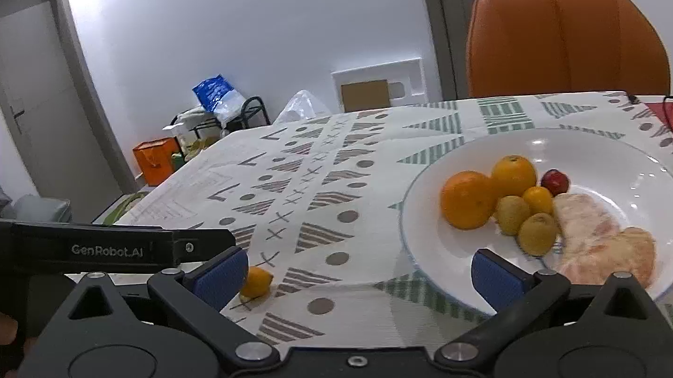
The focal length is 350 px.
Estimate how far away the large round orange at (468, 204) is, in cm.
24.7
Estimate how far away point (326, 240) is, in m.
0.280
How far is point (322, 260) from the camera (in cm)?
26.3
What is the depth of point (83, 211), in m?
2.022
